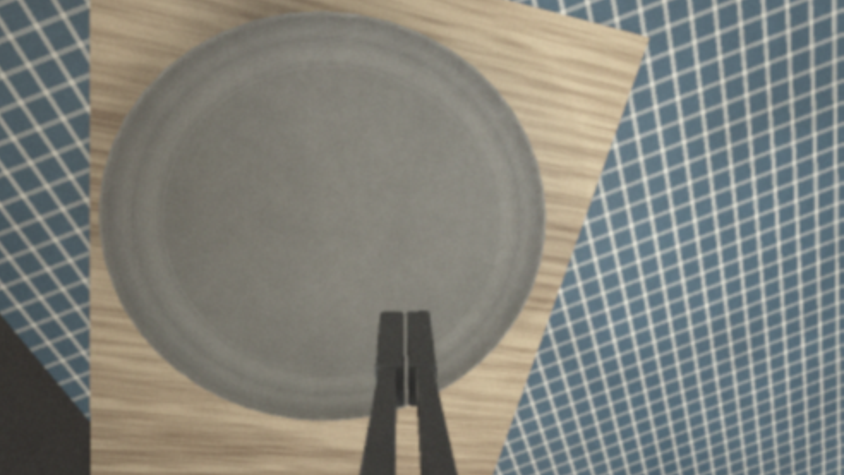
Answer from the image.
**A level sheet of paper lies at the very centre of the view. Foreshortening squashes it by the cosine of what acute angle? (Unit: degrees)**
24°.

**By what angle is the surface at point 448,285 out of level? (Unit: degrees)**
0°.

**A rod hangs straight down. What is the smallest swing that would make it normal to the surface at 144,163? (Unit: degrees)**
25°.

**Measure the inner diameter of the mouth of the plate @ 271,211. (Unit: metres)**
0.227 meters.

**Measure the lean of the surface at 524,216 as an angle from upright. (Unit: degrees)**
59°.

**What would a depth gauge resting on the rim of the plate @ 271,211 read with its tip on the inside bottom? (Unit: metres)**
0.015 meters.

